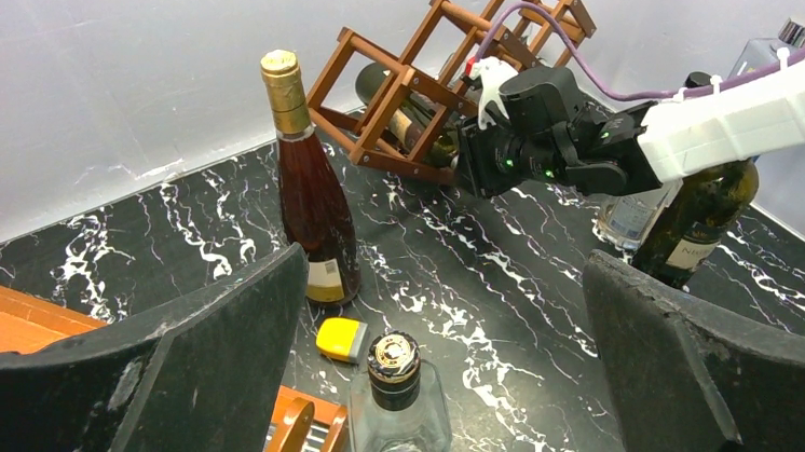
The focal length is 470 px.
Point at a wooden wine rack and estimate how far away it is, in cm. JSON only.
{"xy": [376, 152], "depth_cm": 53.6}
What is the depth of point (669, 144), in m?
0.39
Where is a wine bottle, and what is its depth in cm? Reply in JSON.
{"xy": [713, 199], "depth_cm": 48.1}
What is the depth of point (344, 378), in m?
0.51
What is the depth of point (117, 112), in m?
0.62
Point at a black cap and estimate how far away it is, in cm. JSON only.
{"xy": [395, 348], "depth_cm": 24.9}
